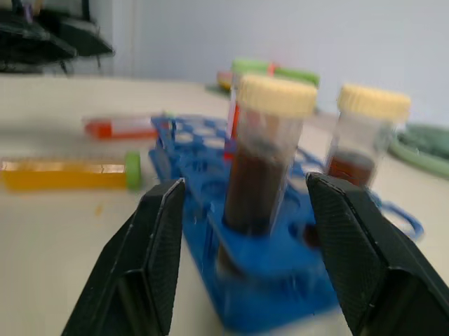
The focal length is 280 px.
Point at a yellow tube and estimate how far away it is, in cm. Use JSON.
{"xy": [30, 174], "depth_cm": 22.7}
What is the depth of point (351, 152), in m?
0.153
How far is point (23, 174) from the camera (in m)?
0.226
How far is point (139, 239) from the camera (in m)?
0.066
